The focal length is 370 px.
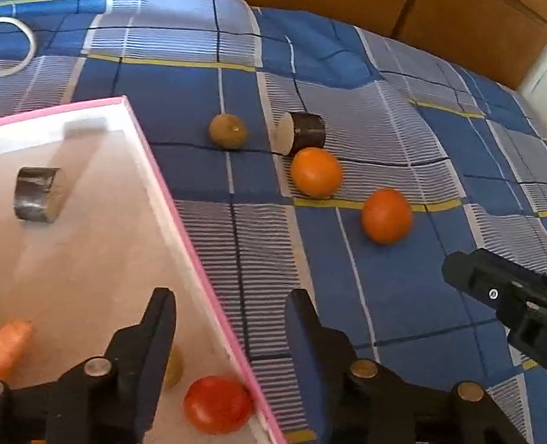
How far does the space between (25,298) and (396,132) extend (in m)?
0.34

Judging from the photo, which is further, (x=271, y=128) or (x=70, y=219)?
(x=271, y=128)

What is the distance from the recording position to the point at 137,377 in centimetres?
7.2

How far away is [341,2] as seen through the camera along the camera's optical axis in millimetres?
439

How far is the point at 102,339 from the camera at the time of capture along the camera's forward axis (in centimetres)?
16.4

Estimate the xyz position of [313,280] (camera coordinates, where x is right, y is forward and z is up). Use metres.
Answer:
(0.025, 0.226, -0.037)

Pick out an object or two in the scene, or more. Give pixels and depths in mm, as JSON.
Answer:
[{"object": "dark cut cylinder", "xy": [39, 195], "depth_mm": 169}, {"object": "red tomato", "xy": [216, 405], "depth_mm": 145}, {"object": "pink-rimmed white tray", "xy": [196, 264], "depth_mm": 176}]

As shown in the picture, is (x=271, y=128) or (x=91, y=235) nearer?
(x=91, y=235)

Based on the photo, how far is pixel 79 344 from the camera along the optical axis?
0.518 ft

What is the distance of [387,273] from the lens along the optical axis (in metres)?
0.25

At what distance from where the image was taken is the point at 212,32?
33.2cm

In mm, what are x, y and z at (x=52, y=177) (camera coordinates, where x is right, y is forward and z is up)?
(-121, 174, 24)

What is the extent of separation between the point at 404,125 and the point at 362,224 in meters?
0.14

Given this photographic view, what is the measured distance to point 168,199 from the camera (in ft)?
0.63

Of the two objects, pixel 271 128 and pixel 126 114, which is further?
pixel 271 128

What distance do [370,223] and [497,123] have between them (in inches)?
14.00

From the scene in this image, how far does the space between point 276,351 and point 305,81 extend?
0.27 m

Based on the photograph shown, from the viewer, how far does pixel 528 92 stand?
2.051 feet
